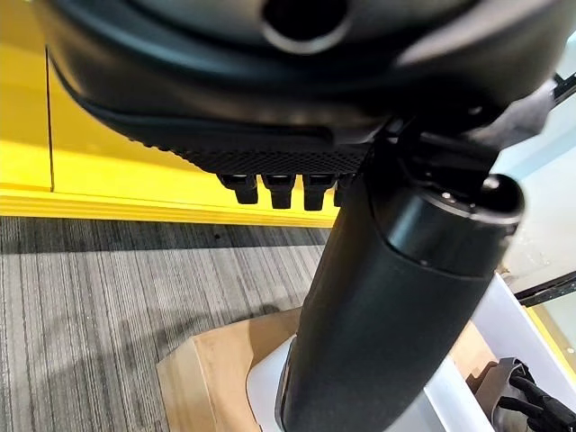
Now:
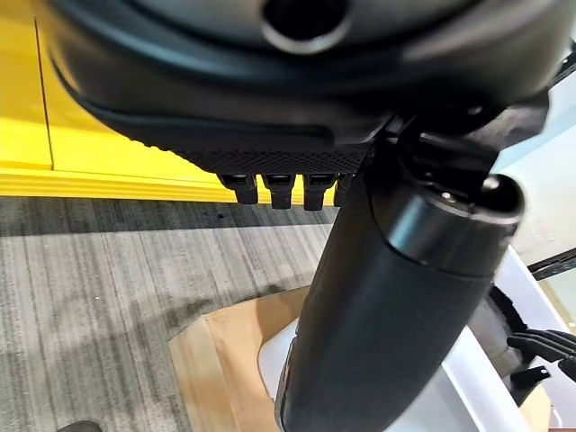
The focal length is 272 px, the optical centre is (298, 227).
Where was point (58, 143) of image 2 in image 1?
[59, 166]
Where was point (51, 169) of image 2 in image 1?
[51, 191]
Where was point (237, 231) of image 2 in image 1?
[232, 252]
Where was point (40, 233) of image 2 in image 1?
[37, 252]
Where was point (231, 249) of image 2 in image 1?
[226, 270]
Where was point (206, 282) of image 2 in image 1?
[199, 302]
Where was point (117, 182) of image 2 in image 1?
[114, 203]
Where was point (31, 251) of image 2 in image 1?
[26, 269]
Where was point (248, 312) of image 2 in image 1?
[240, 333]
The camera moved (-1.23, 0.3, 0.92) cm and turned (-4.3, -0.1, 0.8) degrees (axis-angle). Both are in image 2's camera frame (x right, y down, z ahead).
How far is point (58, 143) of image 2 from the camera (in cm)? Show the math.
Same point in image 1: (59, 166)
Lens distortion: small
Without the rotation = (59, 166) rotated by (4.3, 0.1, -0.8) degrees = (54, 148)
Parallax in y = 148 - 143 = 5 px, too small to triangulate
Depth by eye ≈ 36.0 cm
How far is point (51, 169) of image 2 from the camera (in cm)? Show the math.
Same point in image 1: (51, 191)
Lens distortion: small
Without the rotation = (51, 191) rotated by (4.3, 0.1, -0.8) degrees = (48, 174)
Parallax in y = 174 - 169 = 5 px, too small to triangulate
Depth by eye ≈ 34.6 cm
